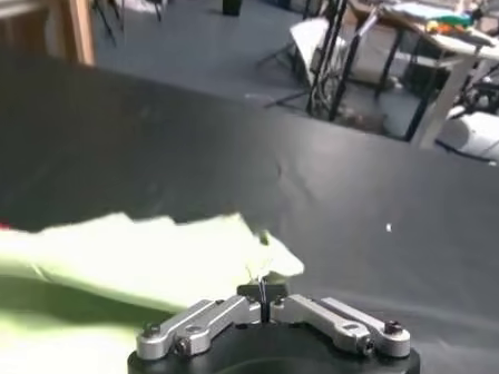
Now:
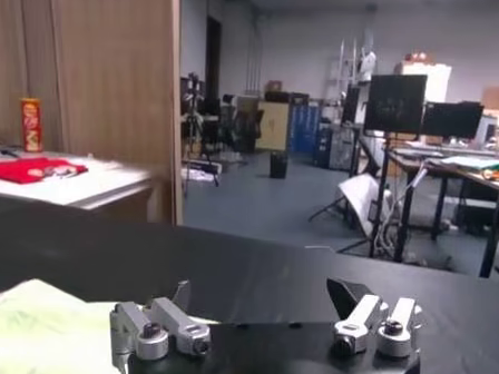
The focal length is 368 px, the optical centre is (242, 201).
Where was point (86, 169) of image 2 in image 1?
out of view
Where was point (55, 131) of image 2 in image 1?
out of view
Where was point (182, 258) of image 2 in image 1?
[26, 90]
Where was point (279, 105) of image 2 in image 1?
out of view
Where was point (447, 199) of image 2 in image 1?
[398, 55]
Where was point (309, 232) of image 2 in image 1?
[253, 79]
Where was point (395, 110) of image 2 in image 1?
out of view
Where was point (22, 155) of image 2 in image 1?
out of view
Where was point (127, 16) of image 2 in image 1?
out of view
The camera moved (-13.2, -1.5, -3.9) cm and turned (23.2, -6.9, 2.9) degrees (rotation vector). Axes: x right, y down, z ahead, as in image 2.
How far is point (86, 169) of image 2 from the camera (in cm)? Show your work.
In image 1: out of view, so can't triangulate
Depth by eye ≈ 112.0 cm
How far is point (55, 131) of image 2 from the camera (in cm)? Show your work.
In image 1: out of view, so can't triangulate
Depth by eye ≈ 160.5 cm
